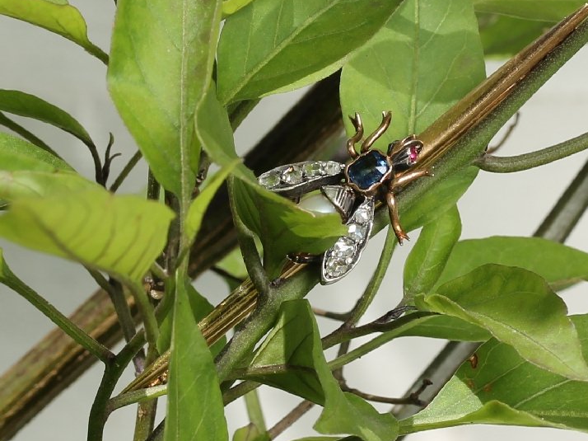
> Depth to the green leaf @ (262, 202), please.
0.125 m
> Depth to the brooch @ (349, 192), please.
0.147 m
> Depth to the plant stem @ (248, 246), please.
0.129 m
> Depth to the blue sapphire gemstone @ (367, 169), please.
0.146 m
